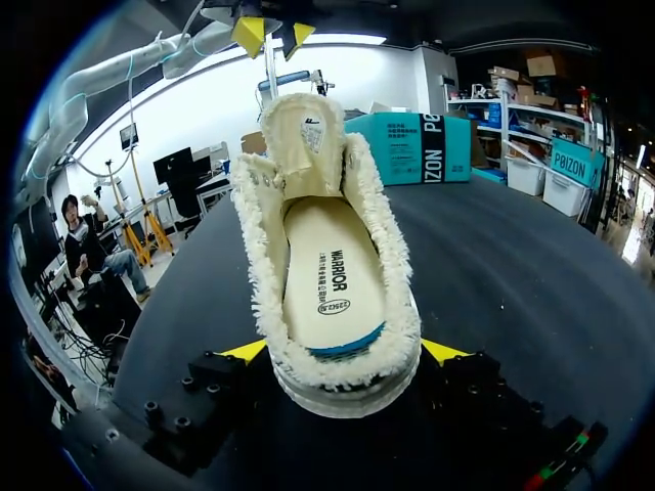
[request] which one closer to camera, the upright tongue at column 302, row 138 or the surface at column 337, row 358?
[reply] surface at column 337, row 358
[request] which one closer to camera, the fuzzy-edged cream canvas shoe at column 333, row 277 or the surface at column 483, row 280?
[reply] fuzzy-edged cream canvas shoe at column 333, row 277
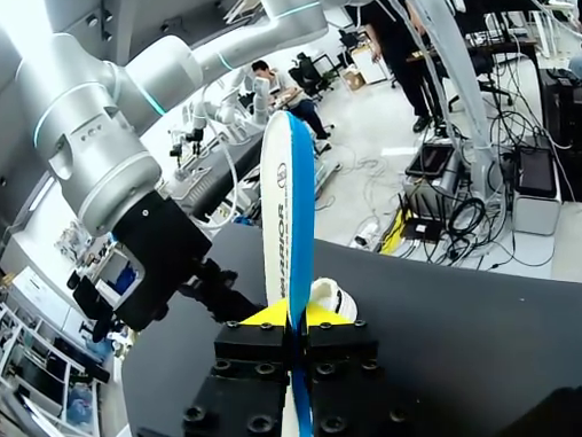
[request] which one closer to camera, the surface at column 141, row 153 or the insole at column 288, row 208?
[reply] insole at column 288, row 208
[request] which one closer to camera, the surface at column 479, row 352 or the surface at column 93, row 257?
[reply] surface at column 479, row 352
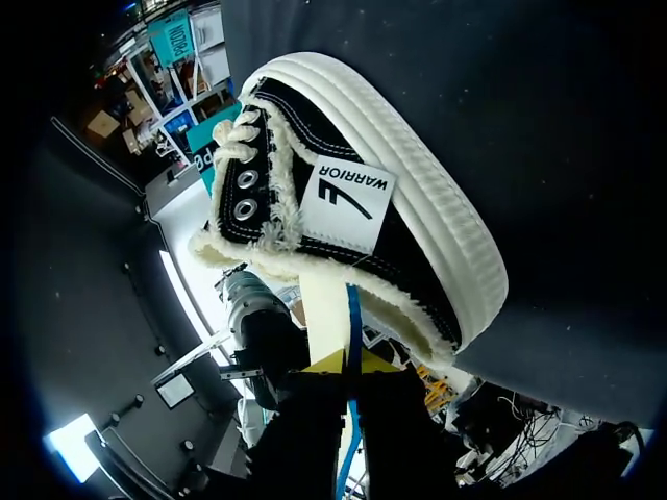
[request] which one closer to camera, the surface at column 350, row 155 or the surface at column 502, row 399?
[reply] surface at column 350, row 155
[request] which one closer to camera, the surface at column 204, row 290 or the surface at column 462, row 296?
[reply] surface at column 462, row 296
